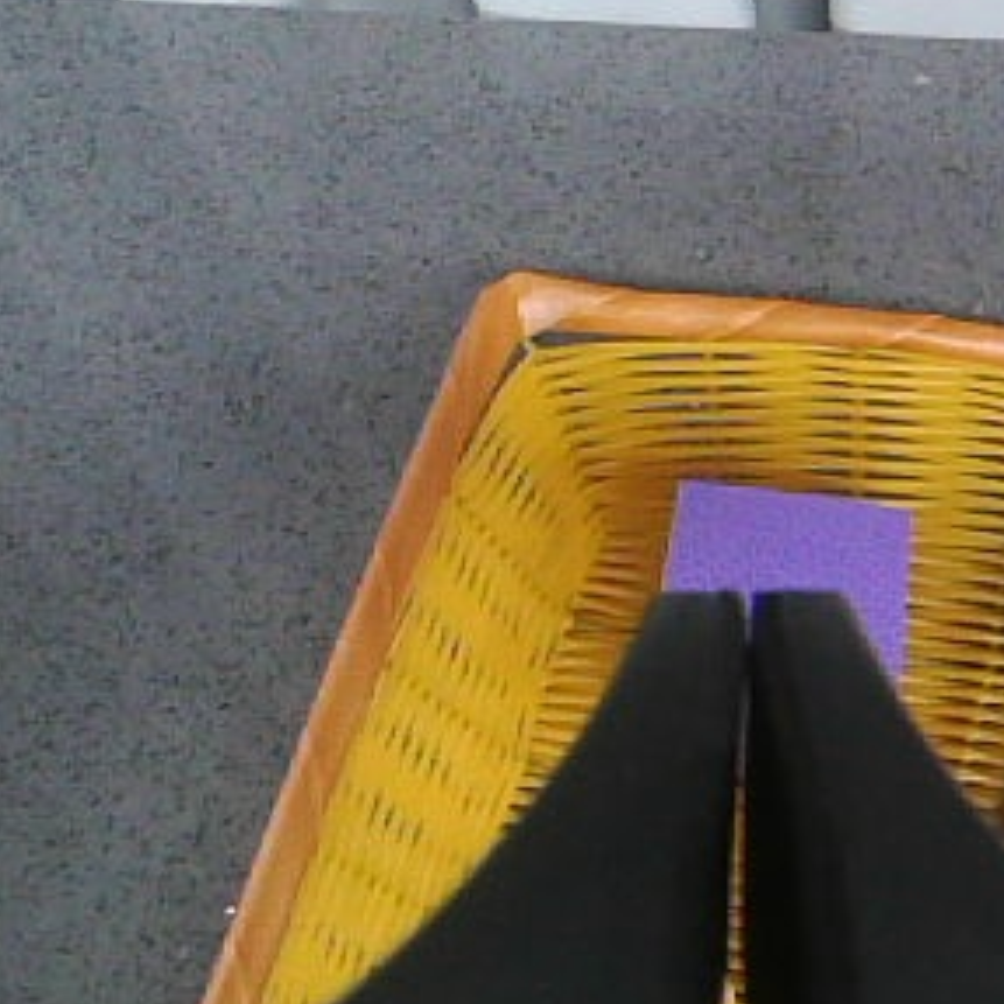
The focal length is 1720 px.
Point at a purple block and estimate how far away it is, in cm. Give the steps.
Pixel: (743, 540)
Edge pixels: (668, 555), (906, 593)
Size in the image = √((906 − 668)² + (593 − 555)²) = 241 px
Actual size ≈ 5.9 cm
Depth = focal length × actual size ÷ size in the image = 1720 × 5.9 ÷ 241 = 42.1 cm
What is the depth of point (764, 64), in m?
0.602
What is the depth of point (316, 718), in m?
0.401
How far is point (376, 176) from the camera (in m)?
0.583
